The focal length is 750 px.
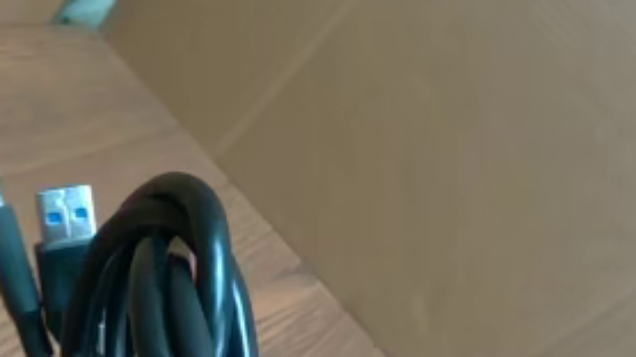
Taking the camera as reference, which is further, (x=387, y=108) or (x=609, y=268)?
(x=387, y=108)

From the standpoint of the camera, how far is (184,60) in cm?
83.5

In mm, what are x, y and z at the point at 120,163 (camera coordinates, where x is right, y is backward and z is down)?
(-195, -718, -15)

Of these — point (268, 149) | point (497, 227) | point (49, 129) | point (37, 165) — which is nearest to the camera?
point (37, 165)

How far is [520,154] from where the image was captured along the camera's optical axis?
71.3cm

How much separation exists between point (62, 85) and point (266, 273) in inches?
11.13

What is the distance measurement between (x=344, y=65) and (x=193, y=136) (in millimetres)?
198

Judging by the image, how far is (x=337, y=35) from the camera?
76.1 cm

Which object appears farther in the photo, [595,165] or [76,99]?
[76,99]

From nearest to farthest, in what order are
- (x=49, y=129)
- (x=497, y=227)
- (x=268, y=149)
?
(x=49, y=129) < (x=497, y=227) < (x=268, y=149)

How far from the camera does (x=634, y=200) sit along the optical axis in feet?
2.243

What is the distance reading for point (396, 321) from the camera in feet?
2.605

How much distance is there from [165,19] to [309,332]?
1.248 ft

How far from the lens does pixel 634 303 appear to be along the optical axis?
0.699m

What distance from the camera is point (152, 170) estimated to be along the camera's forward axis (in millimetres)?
749

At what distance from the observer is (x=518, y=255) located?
2.399 ft

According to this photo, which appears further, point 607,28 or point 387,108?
point 387,108

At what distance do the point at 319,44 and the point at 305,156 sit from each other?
4.57 inches

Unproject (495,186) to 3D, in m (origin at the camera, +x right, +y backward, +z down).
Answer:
(0.164, -0.728, 0.009)

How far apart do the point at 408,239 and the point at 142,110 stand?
1.044 ft

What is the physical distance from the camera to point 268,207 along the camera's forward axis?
827 millimetres

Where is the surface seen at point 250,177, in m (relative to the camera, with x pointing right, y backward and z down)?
(-0.077, -0.830, 0.000)

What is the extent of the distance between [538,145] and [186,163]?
354 mm
